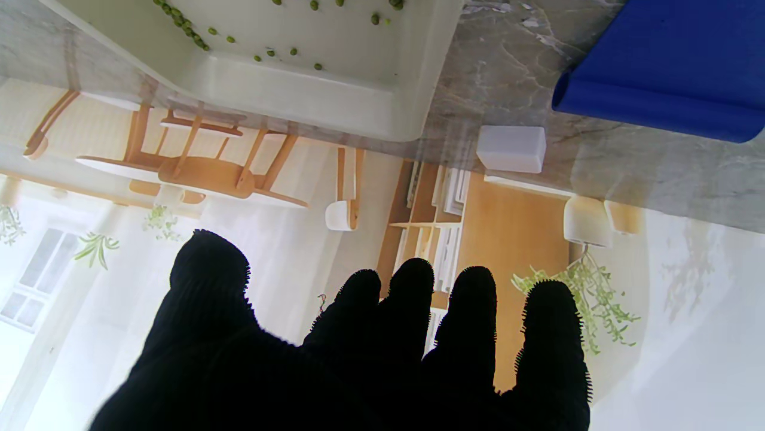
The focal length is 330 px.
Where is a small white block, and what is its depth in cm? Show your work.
Pixel: (512, 148)
Endpoints: (476, 148), (545, 150)
Apparent size = sqrt((545 - 476)**2 + (150 - 148)**2) = 69 px
Actual size ~ 6.3 cm
Depth = focal length * actual size / apparent size = 330 * 6.3 / 69 = 30.1 cm
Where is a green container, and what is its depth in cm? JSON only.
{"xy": [307, 92], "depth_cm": 29.1}
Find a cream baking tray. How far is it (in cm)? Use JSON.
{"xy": [335, 101], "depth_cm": 29.0}
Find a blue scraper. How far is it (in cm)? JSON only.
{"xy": [663, 72], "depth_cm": 17.8}
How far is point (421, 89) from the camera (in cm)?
18.6
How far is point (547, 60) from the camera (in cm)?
20.4
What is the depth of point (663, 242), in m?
0.48
